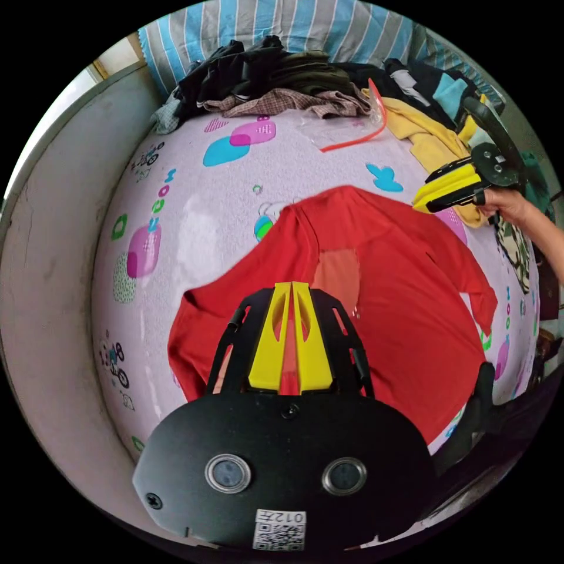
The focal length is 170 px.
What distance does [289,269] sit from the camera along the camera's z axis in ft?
0.777

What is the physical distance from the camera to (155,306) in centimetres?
25.1

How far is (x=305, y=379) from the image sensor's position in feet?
0.207

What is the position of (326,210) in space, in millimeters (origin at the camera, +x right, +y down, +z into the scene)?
(68, -121, 242)

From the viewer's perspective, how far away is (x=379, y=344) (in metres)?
0.209

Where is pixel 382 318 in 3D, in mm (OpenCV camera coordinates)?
(143, 46, 214)

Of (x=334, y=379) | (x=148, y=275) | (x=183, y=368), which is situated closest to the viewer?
(x=334, y=379)

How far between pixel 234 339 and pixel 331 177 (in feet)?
1.011

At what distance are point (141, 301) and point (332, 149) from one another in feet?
1.634

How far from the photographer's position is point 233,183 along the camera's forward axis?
270mm

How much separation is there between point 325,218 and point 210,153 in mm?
323

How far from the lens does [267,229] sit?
250mm

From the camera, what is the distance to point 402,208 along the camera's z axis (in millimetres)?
237

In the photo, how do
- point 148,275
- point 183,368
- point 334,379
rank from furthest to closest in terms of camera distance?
point 148,275 → point 183,368 → point 334,379

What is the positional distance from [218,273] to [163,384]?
0.242 meters

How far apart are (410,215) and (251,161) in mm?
323

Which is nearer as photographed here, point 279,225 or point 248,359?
point 248,359

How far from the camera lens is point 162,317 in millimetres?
247

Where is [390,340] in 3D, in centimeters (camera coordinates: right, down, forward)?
(15.8, 7.9, 20.8)

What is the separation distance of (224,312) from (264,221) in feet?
0.511

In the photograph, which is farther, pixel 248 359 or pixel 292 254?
pixel 292 254

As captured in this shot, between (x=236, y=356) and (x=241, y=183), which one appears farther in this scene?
(x=241, y=183)

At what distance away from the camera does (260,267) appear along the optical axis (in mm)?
241
